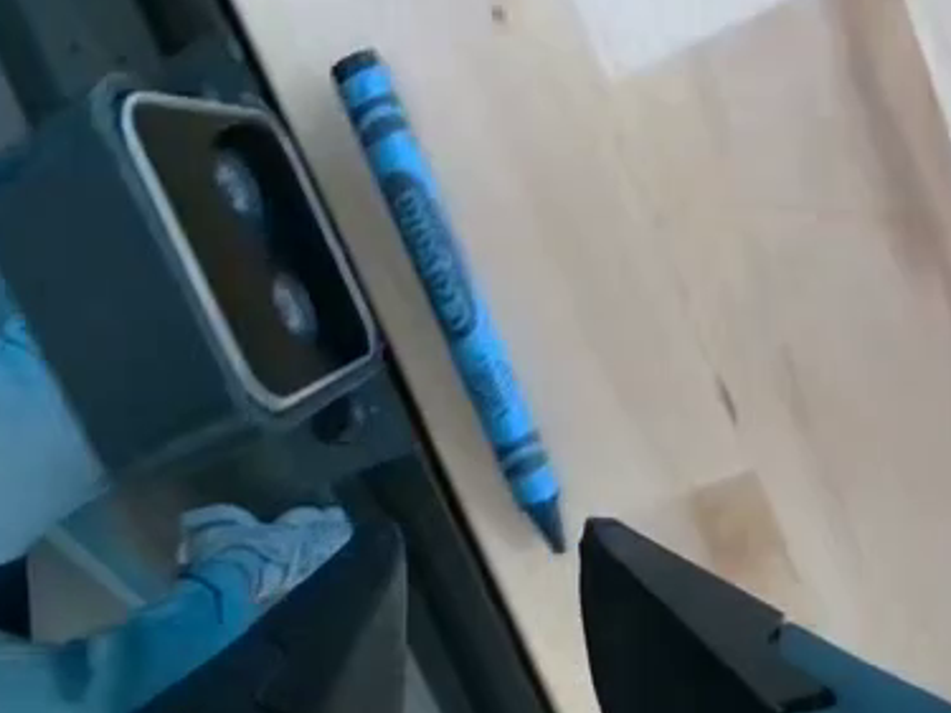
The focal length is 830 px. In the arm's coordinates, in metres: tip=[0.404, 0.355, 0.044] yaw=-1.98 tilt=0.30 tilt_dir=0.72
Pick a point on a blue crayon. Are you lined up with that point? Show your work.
Blue crayon: at (452, 333)
Spot straight below the gripper: (545, 465)
Error right in the image ≈ -0.017 m
Error up in the image ≈ 0.023 m
Image right, in the arm's axes = (cos(yaw), sin(yaw)) = (cos(-1.98), sin(-1.98)) = (-0.398, -0.917)
Image up, in the arm's axes = (-sin(yaw), cos(yaw)) = (0.917, -0.398)
Move = error right × image right + error up × image up = -0.017 × (-0.398, -0.917) + 0.023 × (0.917, -0.398) = (0.028, 0.006) m
Goal = tip + move = (0.404, 0.355) + (0.028, 0.006) = (0.432, 0.361) m
Distance to move = √(0.028² + 0.006²) = 0.029 m
Lined up (within 0.02 m)? 0.029 ≥ 0.02, so no
